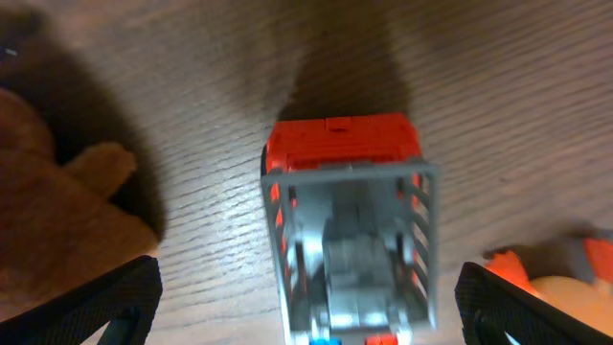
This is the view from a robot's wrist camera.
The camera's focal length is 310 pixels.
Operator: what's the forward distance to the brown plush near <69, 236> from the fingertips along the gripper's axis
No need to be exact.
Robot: 1 in
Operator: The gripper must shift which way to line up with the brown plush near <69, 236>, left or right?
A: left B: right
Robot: A
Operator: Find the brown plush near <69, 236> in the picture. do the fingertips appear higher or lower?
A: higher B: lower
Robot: B
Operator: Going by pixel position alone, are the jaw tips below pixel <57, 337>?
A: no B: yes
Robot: A
